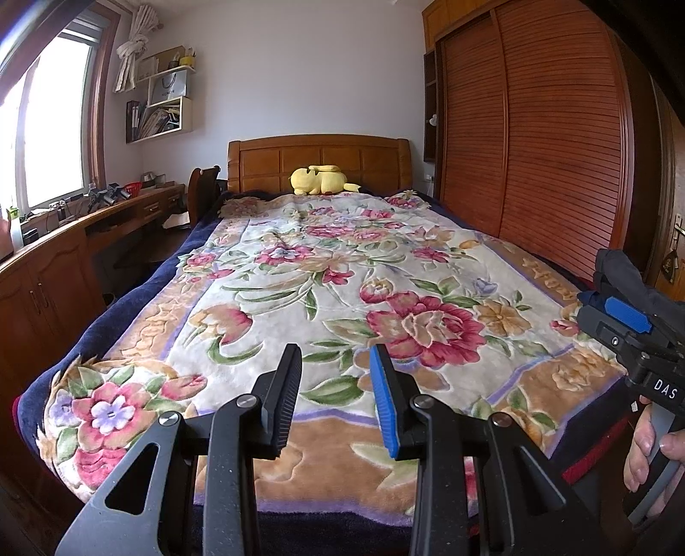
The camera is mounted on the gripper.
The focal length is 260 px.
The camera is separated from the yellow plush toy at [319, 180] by 164.0cm.
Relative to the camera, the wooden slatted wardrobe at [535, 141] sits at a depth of 75.9cm.
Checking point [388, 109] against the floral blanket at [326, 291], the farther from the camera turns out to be point [388, 109].
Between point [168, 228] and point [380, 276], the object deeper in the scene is point [168, 228].
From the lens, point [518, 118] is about 81.0cm away.
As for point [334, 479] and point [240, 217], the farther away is point [240, 217].
